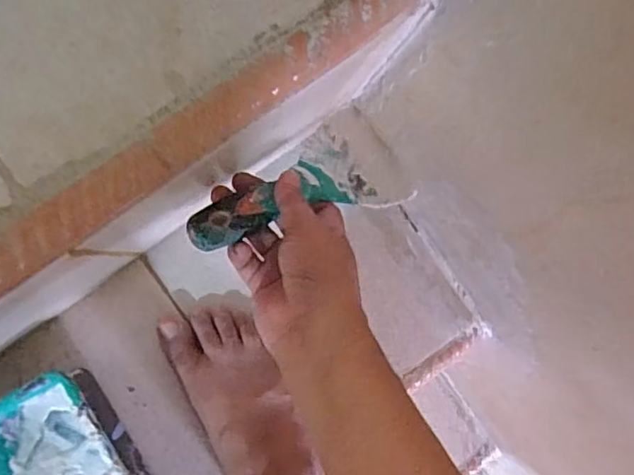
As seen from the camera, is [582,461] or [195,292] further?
[582,461]

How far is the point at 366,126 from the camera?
19.86 inches

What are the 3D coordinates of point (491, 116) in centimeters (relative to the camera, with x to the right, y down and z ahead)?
(10.5, -7.3, 34.3)

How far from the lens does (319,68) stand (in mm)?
294

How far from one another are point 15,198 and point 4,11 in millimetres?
90

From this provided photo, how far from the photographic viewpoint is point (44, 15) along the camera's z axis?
0.879 ft

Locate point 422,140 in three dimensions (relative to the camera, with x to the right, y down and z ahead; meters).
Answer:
(0.082, -0.076, 0.443)

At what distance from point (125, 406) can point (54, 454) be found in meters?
0.070

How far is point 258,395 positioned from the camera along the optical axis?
1.533 feet

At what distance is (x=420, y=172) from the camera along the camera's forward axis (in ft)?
1.561

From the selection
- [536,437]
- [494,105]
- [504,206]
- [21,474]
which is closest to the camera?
[494,105]

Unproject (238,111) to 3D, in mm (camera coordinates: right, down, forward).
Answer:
(-40, -64, 284)

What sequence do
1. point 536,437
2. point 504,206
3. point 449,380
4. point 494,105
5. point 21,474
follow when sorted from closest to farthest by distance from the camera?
point 494,105 < point 504,206 < point 21,474 < point 536,437 < point 449,380

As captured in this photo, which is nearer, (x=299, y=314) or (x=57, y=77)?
(x=57, y=77)

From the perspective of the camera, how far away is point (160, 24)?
0.276 metres

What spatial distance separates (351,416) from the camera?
0.320 metres

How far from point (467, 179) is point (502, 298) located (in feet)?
0.416

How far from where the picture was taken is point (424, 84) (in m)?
0.387

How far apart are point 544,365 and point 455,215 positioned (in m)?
0.162

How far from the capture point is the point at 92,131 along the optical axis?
0.265m

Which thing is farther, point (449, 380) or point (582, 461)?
point (449, 380)

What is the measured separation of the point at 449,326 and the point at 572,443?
6.74 inches

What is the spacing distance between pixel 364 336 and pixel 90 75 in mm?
203
